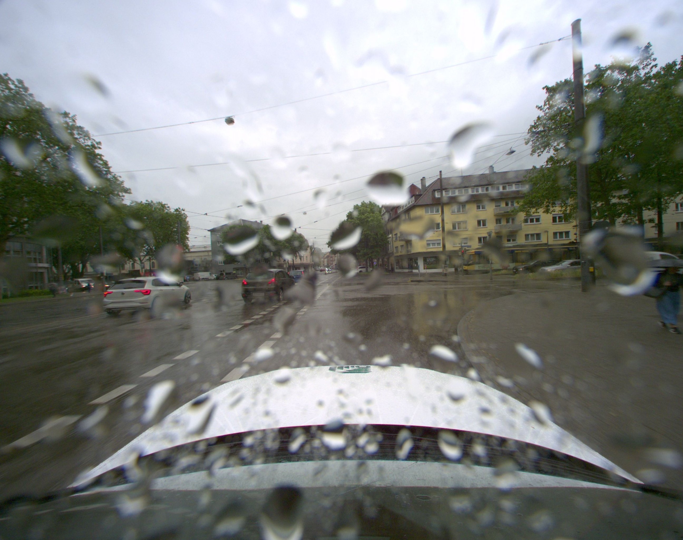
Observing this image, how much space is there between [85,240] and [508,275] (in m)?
77.6

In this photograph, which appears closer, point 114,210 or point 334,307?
point 334,307

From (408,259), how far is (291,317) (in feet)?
159

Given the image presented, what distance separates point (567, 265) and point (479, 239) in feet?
83.3

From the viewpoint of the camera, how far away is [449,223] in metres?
42.1

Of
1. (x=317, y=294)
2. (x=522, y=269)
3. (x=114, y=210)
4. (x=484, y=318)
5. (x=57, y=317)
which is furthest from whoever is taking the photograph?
(x=114, y=210)

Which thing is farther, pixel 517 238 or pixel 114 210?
pixel 517 238

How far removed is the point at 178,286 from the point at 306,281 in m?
9.68

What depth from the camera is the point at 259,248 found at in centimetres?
6848

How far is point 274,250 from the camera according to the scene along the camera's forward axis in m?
71.7

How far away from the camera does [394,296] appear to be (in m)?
12.9

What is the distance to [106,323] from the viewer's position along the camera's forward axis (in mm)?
9006

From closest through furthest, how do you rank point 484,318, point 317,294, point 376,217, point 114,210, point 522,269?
point 484,318
point 317,294
point 522,269
point 114,210
point 376,217

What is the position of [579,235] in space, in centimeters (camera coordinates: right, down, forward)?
(1099, -156, 1204)

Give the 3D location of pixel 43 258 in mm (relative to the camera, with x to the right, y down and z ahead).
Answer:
(-45398, -1480, 38281)

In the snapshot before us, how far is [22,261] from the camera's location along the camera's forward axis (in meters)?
34.2

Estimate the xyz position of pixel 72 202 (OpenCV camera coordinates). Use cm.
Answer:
(-2758, -657, 2577)

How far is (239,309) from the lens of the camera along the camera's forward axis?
429 inches

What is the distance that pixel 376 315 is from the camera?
8273 millimetres

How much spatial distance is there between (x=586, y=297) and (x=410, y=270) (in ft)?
126

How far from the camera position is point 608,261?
15.8 meters

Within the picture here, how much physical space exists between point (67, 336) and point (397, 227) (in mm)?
51216

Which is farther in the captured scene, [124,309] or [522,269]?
[522,269]
